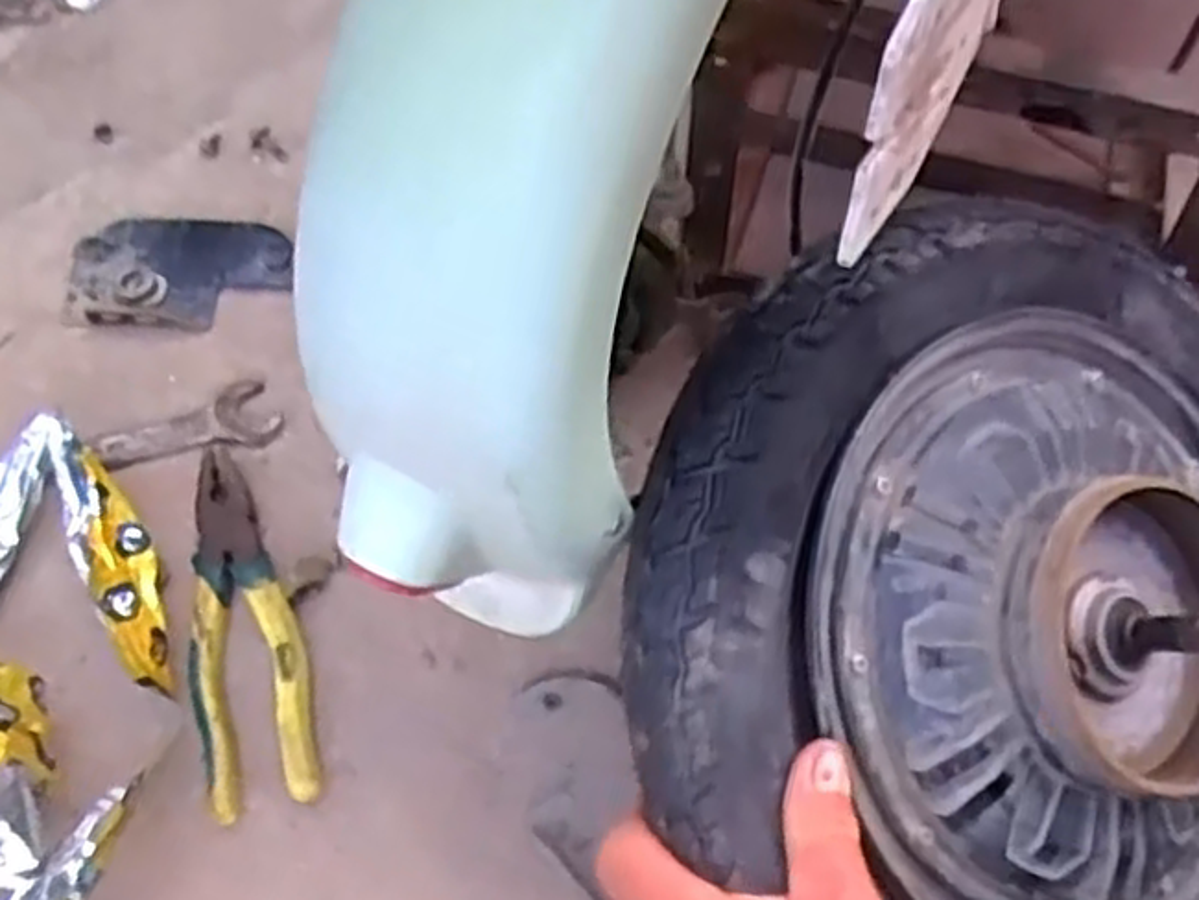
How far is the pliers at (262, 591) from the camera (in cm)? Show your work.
Opposite edges: (229, 452), (286, 788)
Physical span parallel to the image plane ≈ 17.4 cm
Span in the image = √((286 − 229)² + (788 − 452)²) = 341 px
Focal length ≈ 1220 px
Distance = focal length × physical span / span in the image = 1220 × 17.4 / 341 = 62.3 cm
